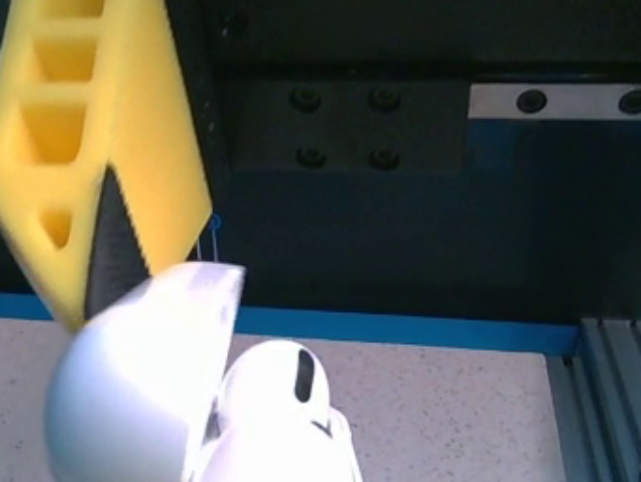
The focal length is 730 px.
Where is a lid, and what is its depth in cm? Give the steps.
Position in the image: (134, 385)
Edges: (55, 372), (207, 415)
Size in pixels = √((207 - 55)² + (415 - 372)²) = 158 px
Physical size ≈ 1.4 cm
Distance from the camera = focal length × physical size / size in pixels = 730 × 1.4 / 158 = 6.5 cm
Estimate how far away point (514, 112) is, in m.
0.150
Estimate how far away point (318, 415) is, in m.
0.072
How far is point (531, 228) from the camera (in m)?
0.677
